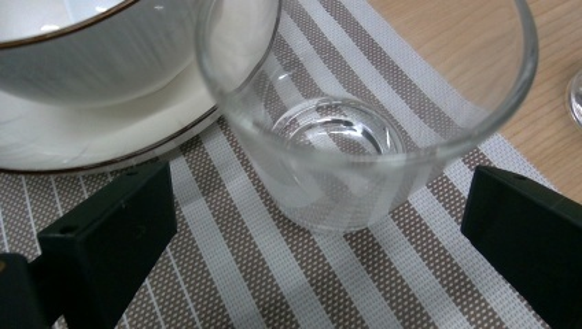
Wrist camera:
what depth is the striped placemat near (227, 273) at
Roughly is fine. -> about 13 centimetres
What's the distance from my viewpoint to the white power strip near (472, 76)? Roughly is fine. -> can't see any white power strip
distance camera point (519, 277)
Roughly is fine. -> about 7 centimetres
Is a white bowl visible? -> yes
